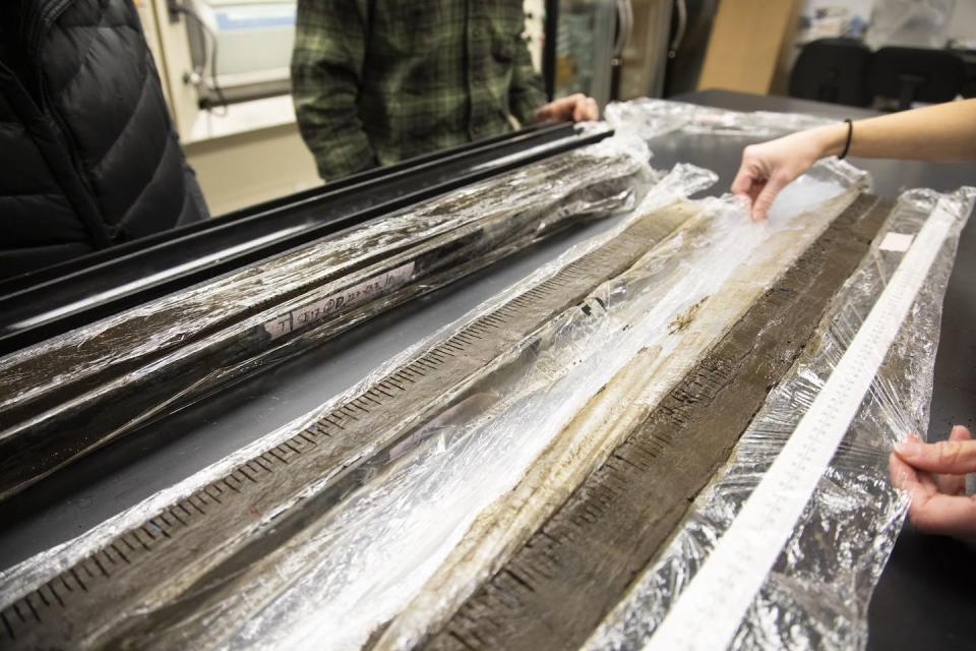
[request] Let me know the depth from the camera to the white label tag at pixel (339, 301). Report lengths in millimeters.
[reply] 662
